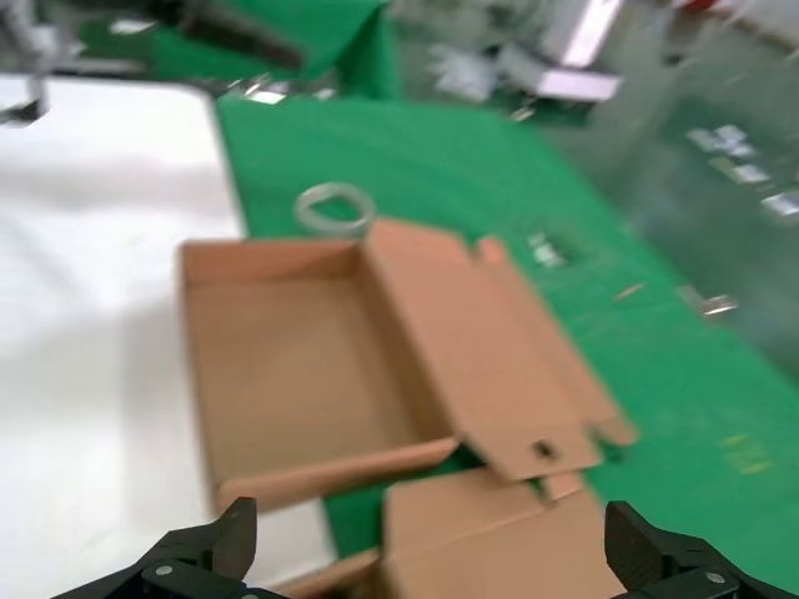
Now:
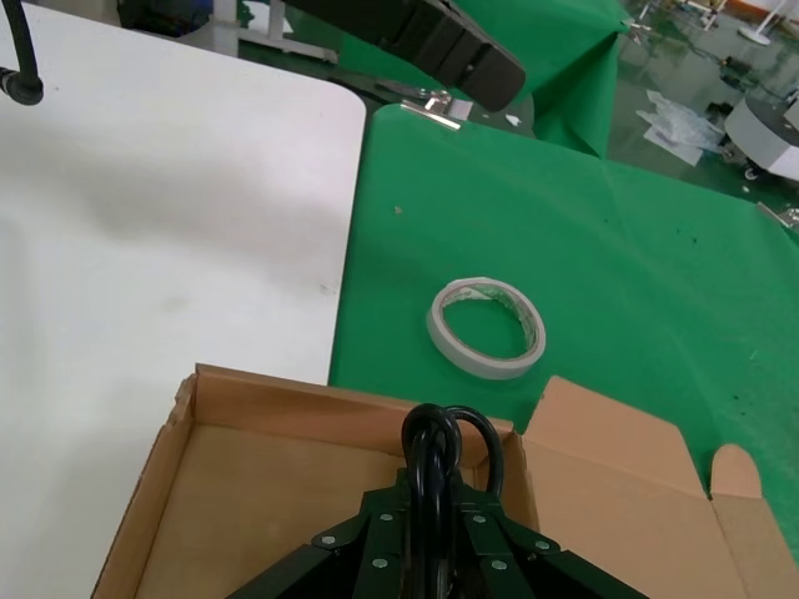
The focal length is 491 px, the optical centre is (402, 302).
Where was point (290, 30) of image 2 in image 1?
[82, 49]
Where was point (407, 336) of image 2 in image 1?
[289, 225]
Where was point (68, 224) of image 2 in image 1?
[41, 209]
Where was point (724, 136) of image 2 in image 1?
[502, 71]
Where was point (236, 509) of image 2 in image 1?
[227, 315]
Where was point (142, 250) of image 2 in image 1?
[101, 214]
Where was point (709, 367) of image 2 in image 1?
[475, 206]
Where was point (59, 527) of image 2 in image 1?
[135, 343]
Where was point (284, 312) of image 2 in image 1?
[209, 228]
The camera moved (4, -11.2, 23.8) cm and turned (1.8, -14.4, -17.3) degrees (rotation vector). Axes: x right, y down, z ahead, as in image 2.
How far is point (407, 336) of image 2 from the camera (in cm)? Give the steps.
In image 1: (289, 225)
Lens distortion: small
With the camera's turn undone = (289, 225) rotated by (-1.8, 14.4, 17.3) degrees = (438, 231)
Disparity in y = 231 - 336 = -105 px
Pixels from centre = 231 - 302 = -71 px
Depth = (focal length * move down - pixels from centre * move ahead) / disparity = (491 * (-11.2) - (-71) * 23.8) / (-105) = (-5499.2 - (-1689.8)) / (-105) = -3809.4 / (-105) = 36.3 cm
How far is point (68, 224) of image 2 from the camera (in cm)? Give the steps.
In image 1: (41, 209)
Lens distortion: small
With the camera's turn undone = (41, 209) rotated by (-1.8, 14.4, 17.3) degrees = (239, 163)
Disparity in x = 239 - 68 = 171 px
Pixels from centre = 239 - 402 = -163 px
Depth = (focal length * move right - pixels from centre * move ahead) / disparity = (491 * 4 - (-163) * 23.8) / 171 = (1964 - (-3879.4)) / 171 = 5843.4 / 171 = 34.2 cm
